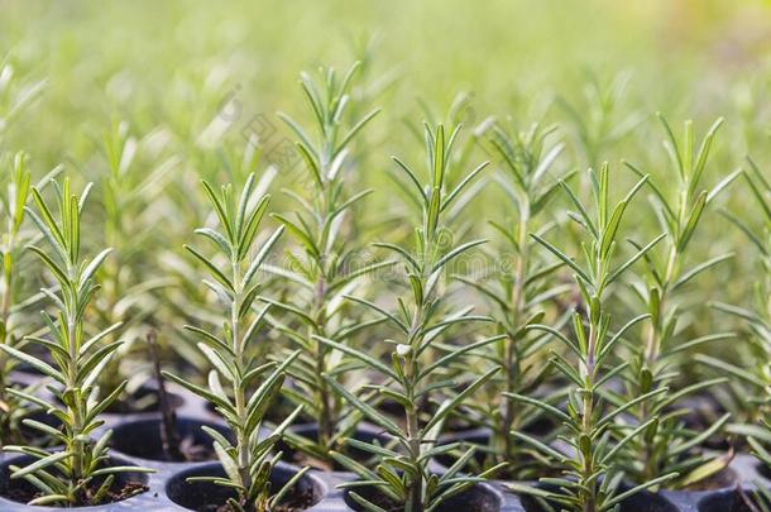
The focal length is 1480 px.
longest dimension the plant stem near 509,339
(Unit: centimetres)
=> Approx. 8.4cm
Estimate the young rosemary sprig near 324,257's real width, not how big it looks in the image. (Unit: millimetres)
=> Approx. 39mm
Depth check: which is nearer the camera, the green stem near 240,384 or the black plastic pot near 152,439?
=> The green stem
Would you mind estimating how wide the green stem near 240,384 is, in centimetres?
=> Approx. 0.3cm
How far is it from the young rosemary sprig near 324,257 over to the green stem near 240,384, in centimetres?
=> Approx. 6.2cm
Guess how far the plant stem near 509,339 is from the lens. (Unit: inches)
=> Approx. 18.3in
